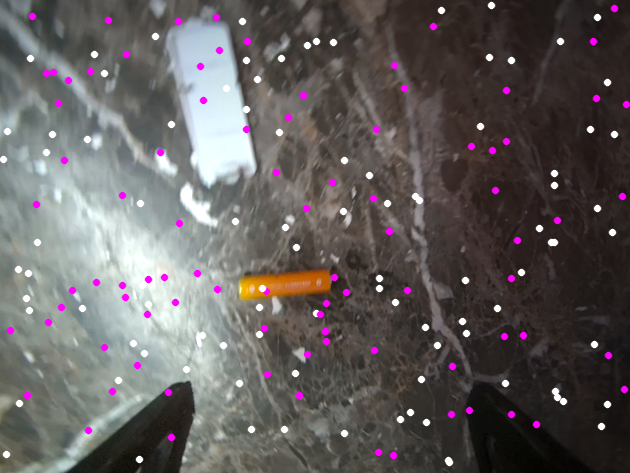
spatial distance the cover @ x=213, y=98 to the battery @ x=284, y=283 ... 0.08 m
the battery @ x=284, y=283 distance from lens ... 0.13 m
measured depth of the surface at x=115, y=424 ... 0.14 m
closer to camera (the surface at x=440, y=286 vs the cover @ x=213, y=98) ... the cover @ x=213, y=98
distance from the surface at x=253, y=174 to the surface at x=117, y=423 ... 0.13 m
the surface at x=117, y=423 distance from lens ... 0.14 m
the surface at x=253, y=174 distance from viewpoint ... 0.13 m
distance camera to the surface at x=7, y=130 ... 0.12 m
